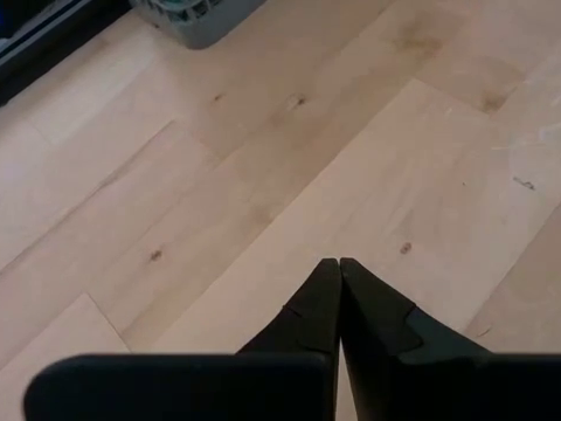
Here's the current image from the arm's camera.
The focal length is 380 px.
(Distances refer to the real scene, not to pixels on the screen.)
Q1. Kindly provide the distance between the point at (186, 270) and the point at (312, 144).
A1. ~91 mm.

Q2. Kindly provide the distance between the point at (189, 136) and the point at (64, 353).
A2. ~126 mm.

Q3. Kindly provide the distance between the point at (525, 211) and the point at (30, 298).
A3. ~240 mm.

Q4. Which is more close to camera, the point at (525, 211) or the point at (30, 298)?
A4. The point at (525, 211).

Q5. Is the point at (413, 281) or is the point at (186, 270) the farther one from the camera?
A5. The point at (186, 270).

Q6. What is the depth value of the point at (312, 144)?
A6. ~201 mm.

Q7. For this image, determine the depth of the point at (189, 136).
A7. ~223 mm.

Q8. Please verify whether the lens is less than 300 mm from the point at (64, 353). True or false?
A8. True.

